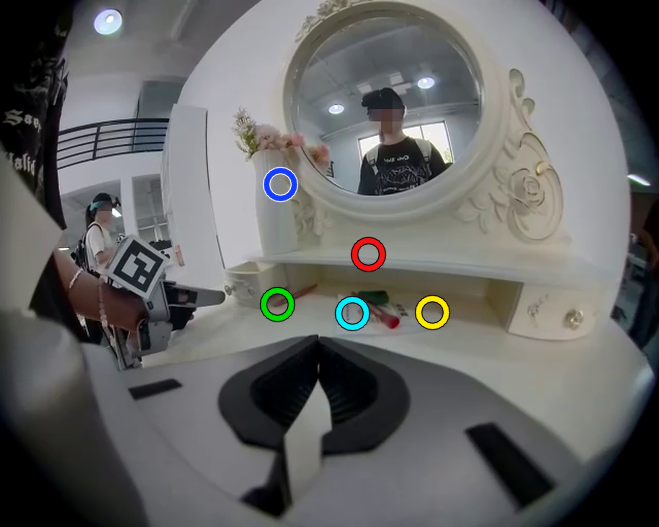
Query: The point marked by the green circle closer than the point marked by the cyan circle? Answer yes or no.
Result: no
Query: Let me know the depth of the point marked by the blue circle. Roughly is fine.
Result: 31 cm
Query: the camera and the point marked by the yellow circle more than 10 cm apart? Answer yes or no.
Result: yes
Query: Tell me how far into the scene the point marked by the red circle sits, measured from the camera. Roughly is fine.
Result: 26 cm
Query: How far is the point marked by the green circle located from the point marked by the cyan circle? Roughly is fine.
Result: 15 cm
